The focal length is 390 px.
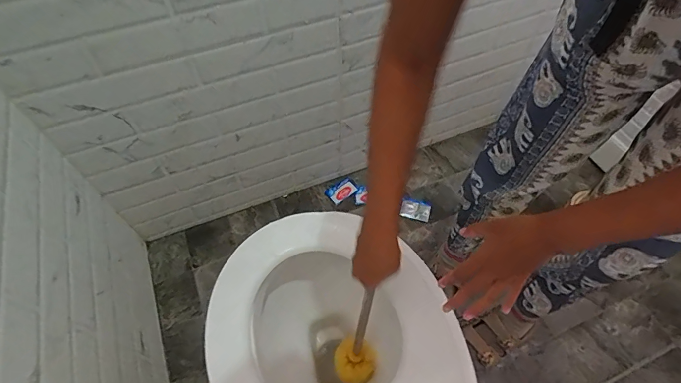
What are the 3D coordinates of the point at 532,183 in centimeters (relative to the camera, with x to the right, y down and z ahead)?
(33.7, -1.4, 68.8)

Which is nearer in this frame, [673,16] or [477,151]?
[673,16]

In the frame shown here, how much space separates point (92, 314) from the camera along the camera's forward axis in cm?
65.5

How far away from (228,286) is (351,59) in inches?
21.71

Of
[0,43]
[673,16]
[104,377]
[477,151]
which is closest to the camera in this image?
[673,16]

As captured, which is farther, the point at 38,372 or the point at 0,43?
the point at 0,43

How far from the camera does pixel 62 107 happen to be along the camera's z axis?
0.688 metres

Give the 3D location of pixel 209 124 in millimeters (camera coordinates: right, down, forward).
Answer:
(-286, -147, 855)

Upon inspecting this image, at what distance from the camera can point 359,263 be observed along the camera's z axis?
1.696 ft

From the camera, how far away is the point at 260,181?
1078mm

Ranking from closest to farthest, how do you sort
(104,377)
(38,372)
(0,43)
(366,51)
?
(38,372), (0,43), (104,377), (366,51)

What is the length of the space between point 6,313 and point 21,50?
39.2 centimetres

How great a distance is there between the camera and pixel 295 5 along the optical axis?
0.721m

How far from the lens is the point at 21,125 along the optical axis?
65.0 cm

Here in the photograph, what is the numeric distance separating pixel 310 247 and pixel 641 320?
3.007 ft

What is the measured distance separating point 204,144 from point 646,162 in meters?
0.814

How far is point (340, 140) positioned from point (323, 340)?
20.59 inches

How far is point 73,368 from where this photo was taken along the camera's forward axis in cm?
56.0

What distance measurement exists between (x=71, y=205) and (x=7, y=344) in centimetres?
35.0

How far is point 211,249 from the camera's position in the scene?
1.083 meters

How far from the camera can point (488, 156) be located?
2.498 ft

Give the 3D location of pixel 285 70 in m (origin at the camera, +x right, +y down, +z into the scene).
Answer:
(-0.116, -0.256, 0.825)

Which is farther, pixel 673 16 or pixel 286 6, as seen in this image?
pixel 286 6
